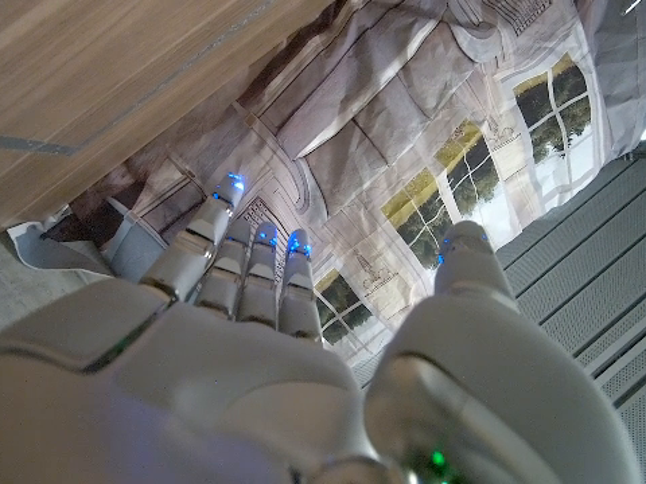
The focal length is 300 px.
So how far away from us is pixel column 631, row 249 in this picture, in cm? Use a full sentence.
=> The z-distance from the camera to pixel column 631, row 249 is 167.1 cm.
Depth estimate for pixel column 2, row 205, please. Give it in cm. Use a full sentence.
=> Pixel column 2, row 205 appears at a camera distance of 38.5 cm.
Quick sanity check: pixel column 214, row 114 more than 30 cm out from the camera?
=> Yes
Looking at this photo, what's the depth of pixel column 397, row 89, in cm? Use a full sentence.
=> In camera coordinates, pixel column 397, row 89 has a depth of 79.0 cm.
